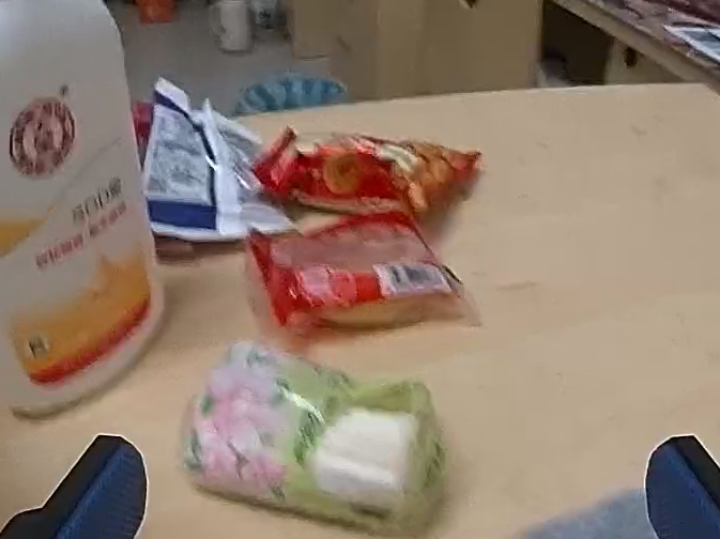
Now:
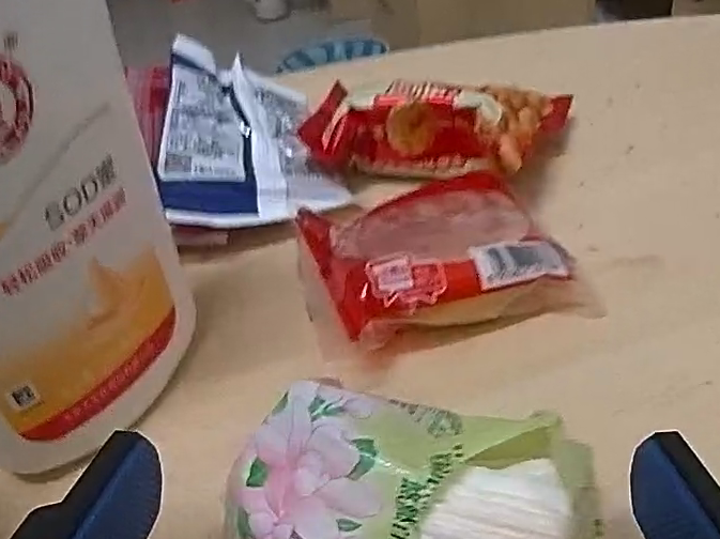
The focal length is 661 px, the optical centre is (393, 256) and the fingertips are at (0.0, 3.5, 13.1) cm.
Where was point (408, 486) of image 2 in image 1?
[310, 416]
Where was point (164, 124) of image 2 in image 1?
[147, 152]
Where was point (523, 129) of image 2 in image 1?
[434, 178]
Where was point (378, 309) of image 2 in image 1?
[301, 304]
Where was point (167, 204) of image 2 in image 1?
[151, 217]
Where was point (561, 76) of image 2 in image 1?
[477, 135]
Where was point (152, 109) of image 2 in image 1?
[138, 139]
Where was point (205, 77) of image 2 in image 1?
[181, 115]
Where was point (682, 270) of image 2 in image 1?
[552, 295]
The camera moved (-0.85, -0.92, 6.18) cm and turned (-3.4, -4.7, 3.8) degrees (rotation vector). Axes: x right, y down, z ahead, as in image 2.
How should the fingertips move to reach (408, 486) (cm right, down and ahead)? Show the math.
Same point in image 1: (310, 416)
Lens distortion: small
With the camera's turn undone = (310, 416) rotated by (3.4, 4.7, -3.8) degrees = (375, 377)
Parallax in y = 377 - 486 = -109 px
Pixels from centre = 377 - 256 = 121 px
Depth = (focal length · move down - pixels from centre · move ahead) / parallax = (661 · (-0.92) - 121 · 6.18) / (-109) = (-608.12 - 747.78) / (-109) = -1355.9 / (-109) = 12.4 cm
Right of the camera ≈ 0.3 cm
Down from the camera ≈ 4.5 cm
From the fingertips = (right, down, depth) - fingertips = (0.3, 4.5, 12.4) - (0.0, 3.5, 13.1) = (0.3, 1.0, -0.7) cm
If I closed now, would that point be between the fingertips? yes
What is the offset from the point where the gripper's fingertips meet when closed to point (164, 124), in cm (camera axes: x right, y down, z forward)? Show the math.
Same point in image 1: (147, 152)
Lens distortion: too large to triangulate
Estimated depth ≈ 23.4 cm
Right of the camera ≈ -8.6 cm
Down from the camera ≈ -4.9 cm
From the fingertips = (right, down, depth) - fingertips = (-8.6, -4.9, 23.4) - (0.0, 3.5, 13.1) = (-8.6, -8.4, 10.3) cm
If I closed now, would that point be between the fingertips? no
